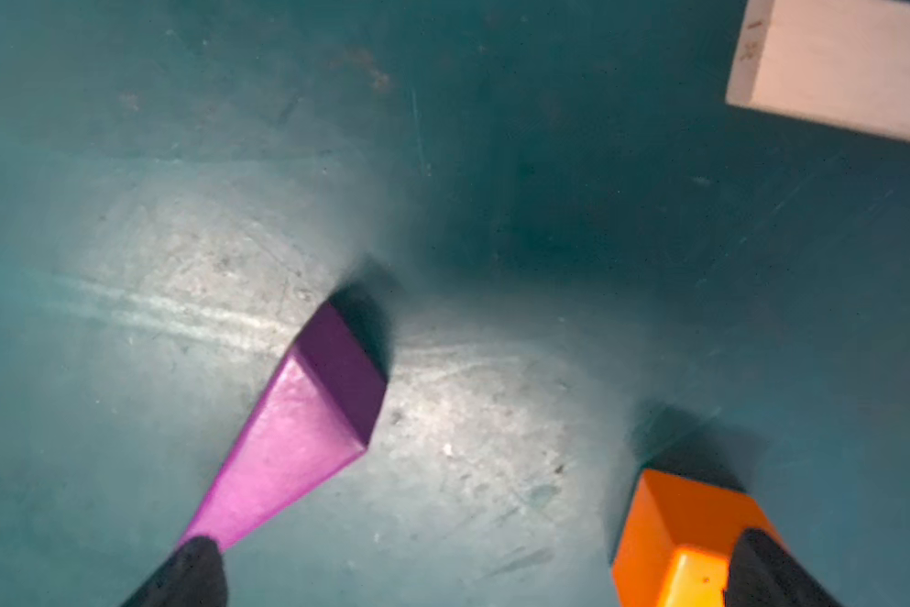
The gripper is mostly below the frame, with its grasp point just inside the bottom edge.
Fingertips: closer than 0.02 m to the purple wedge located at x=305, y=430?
no

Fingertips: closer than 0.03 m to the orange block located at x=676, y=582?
no

